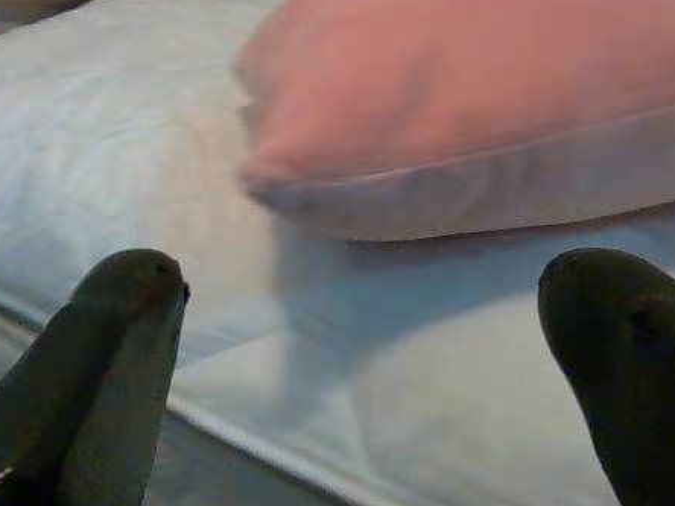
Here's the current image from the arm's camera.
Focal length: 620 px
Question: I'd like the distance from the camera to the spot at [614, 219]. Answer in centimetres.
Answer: 36.8 cm.

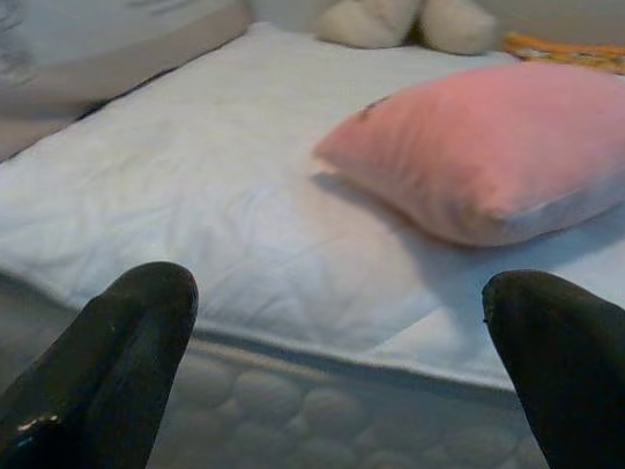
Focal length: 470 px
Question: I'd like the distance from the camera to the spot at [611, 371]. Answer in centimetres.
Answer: 6.6 cm.

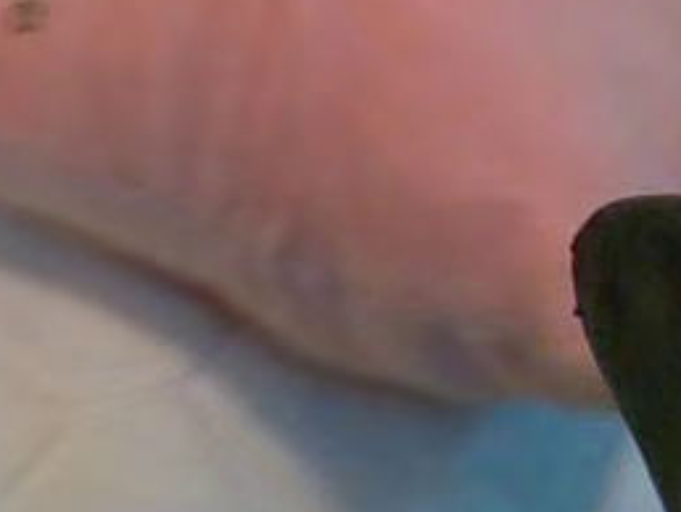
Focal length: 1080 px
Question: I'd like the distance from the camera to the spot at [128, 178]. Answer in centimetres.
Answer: 32.7 cm.

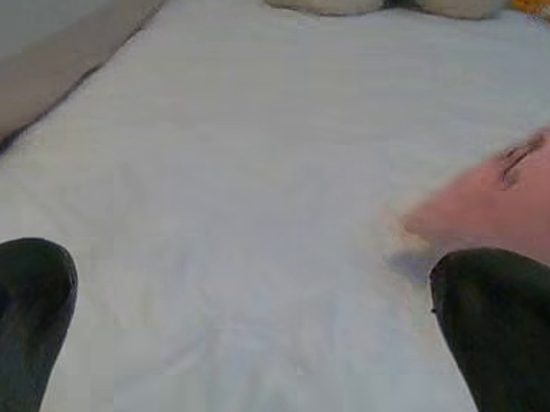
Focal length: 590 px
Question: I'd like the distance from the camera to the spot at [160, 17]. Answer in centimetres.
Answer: 102.2 cm.

